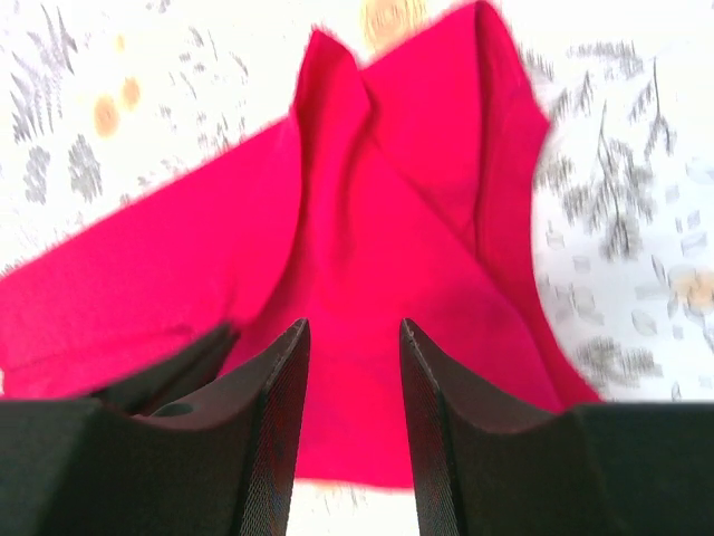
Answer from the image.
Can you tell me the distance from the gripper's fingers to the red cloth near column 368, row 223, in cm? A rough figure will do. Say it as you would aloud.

Nine centimetres.

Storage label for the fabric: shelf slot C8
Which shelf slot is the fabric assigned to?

Slot C8

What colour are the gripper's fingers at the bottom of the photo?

The gripper's fingers are black.

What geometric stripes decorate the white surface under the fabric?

None; it has a plant-like print

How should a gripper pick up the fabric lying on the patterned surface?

Pinch a raised fold gently between the jaws and lift slowly so the surface underneath isn't dragged along.

